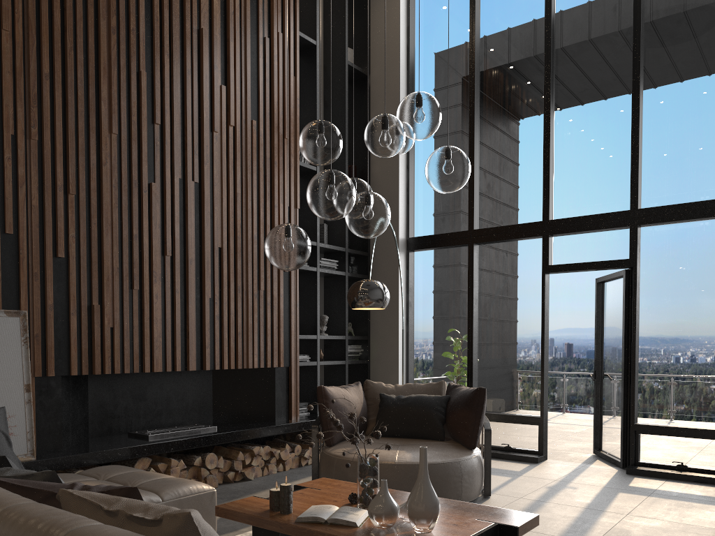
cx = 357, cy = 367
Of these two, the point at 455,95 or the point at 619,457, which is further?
the point at 455,95

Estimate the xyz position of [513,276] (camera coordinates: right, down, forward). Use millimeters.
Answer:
(1708, -993, 6687)

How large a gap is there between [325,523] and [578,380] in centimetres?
887

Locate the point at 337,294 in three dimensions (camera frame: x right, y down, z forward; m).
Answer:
(-0.24, -0.87, 7.22)

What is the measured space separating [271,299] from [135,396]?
158 cm

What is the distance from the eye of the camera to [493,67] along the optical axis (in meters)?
6.76

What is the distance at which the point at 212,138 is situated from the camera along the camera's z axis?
5.37 meters

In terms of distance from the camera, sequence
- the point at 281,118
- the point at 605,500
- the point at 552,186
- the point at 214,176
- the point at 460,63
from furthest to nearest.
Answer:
the point at 460,63 → the point at 552,186 → the point at 281,118 → the point at 214,176 → the point at 605,500

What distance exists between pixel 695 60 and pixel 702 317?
2.34 meters

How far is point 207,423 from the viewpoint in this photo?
5.95 m

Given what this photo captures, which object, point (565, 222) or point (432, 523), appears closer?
point (432, 523)

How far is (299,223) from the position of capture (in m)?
6.86

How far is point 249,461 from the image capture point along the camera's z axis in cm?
556

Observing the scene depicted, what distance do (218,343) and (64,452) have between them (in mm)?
1614

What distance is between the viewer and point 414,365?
749 cm

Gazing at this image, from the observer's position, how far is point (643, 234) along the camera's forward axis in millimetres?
5881

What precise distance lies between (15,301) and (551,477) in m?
4.60

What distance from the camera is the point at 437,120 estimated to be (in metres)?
2.91

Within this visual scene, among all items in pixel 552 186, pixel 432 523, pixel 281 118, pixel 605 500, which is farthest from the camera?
pixel 552 186

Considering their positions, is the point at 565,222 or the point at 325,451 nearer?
the point at 325,451

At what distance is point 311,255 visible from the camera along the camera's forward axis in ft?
22.2

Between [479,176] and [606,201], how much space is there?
1.46 m

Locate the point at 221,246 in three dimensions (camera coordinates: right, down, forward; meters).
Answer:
(-1.21, -1.08, 5.45)
